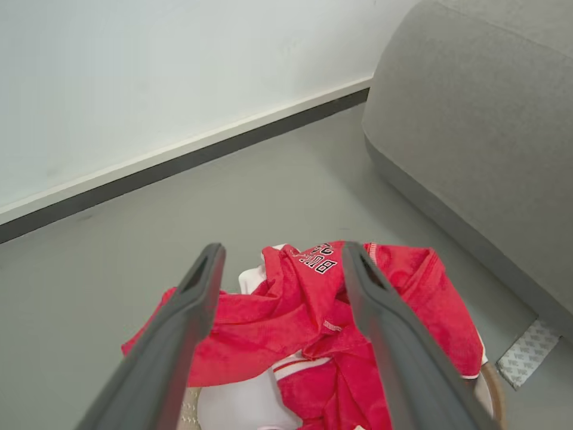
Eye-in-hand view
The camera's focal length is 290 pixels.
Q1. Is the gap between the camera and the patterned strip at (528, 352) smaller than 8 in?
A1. no

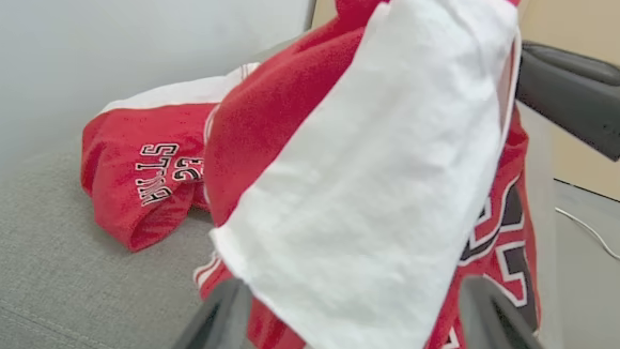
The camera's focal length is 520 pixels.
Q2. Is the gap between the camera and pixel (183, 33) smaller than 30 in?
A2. no

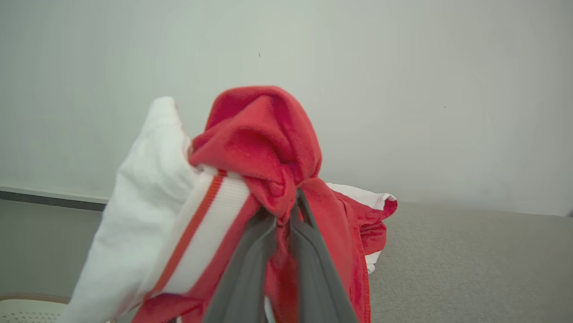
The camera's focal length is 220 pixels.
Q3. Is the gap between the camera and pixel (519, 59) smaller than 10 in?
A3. no

